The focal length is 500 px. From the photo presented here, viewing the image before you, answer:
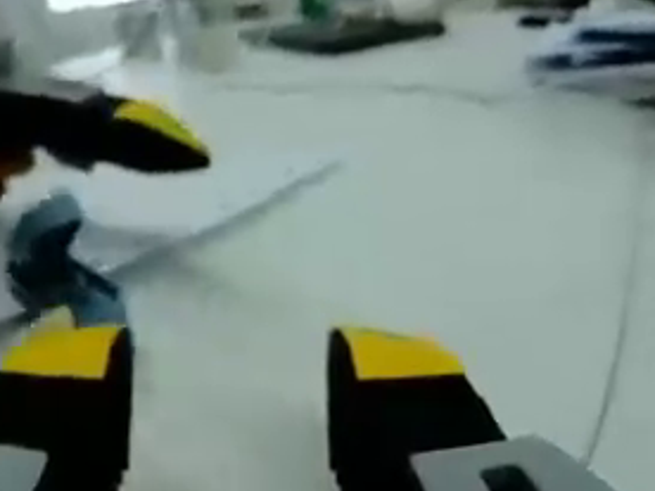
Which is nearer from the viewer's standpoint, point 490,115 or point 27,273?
point 27,273

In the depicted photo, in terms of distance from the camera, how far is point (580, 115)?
0.353 meters

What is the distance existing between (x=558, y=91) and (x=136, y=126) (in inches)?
14.83

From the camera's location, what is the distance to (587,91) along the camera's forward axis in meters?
0.401

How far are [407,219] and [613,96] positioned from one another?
27.4 cm

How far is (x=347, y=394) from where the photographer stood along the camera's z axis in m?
0.100

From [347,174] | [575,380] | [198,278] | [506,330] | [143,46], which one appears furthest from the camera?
[143,46]

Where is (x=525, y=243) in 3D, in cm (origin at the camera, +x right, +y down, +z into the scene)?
(8.8, 0.4, 21.5)

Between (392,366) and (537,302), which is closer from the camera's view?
(392,366)

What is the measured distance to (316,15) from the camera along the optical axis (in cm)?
108.1

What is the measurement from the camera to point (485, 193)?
261 millimetres

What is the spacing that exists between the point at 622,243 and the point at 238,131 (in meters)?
0.308

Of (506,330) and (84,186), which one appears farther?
(84,186)

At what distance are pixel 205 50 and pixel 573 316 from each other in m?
0.698

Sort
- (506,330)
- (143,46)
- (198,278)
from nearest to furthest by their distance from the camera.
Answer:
(506,330)
(198,278)
(143,46)

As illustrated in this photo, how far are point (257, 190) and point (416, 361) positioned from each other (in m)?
0.207

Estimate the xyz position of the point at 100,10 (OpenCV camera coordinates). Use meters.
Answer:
(-2.135, -2.188, 4.059)

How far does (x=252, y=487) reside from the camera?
12.3 cm

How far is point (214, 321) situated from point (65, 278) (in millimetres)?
57

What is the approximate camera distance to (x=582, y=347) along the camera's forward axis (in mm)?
154

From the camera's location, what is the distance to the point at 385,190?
0.918 feet

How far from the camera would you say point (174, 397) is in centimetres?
15.2

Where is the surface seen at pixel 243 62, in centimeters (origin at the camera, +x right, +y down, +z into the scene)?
(-12.4, -27.5, 71.8)
